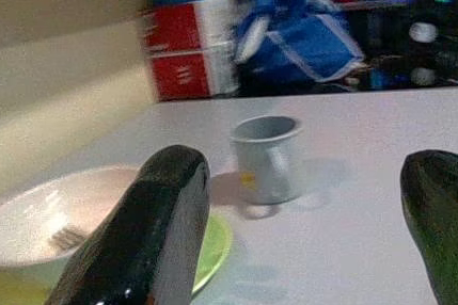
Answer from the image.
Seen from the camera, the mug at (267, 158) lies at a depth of 43.5 centimetres.
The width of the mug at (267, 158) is 6.5 centimetres.
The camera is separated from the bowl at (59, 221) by 40.4 centimetres.
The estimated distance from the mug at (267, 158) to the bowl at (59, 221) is 20.6 centimetres.
